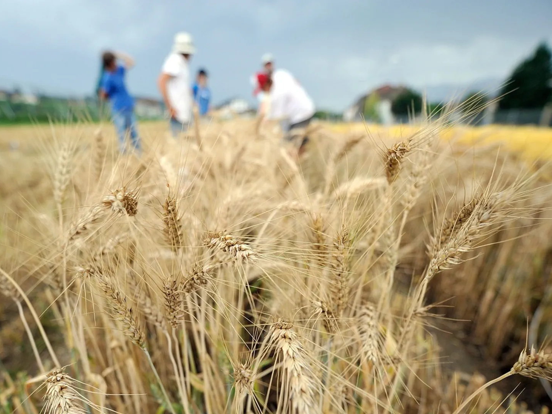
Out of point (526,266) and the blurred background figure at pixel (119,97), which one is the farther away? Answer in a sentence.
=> Depth comparison of point (526,266) and the blurred background figure at pixel (119,97): the farther is the blurred background figure at pixel (119,97).
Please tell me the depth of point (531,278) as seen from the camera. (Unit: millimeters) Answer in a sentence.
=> The estimated depth of point (531,278) from the camera is 2902mm.
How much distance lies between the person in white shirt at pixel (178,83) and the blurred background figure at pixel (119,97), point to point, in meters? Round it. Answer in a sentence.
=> In the real scene, the person in white shirt at pixel (178,83) and the blurred background figure at pixel (119,97) are separated by 0.90m, point to point.
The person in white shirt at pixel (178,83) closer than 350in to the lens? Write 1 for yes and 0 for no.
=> 1
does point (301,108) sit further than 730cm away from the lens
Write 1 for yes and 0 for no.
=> 0
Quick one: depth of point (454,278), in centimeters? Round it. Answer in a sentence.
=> From the lens, point (454,278) is about 311cm away.
